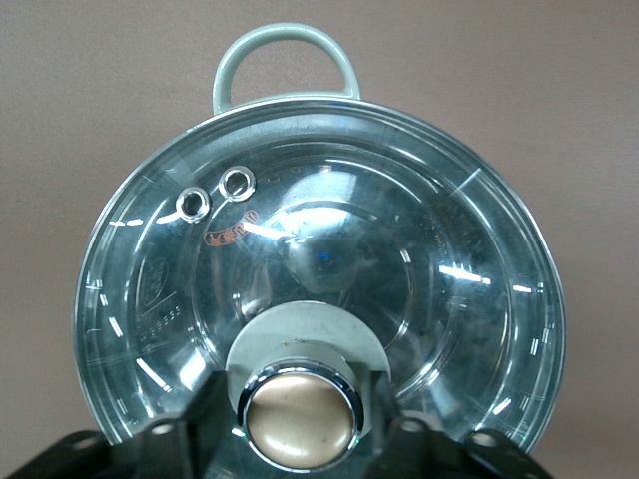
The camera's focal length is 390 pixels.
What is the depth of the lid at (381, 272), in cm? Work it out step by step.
Real size ≈ 22.6 cm
Edges: (82, 267), (556, 275)
Apparent size = √((556 − 82)² + (275 − 267)²) = 474 px
Depth = focal length × real size ÷ apparent size = 390 × 22.6 ÷ 474 = 18.6 cm
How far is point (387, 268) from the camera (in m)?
0.206
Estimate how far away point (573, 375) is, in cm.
33.0
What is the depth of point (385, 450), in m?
0.101
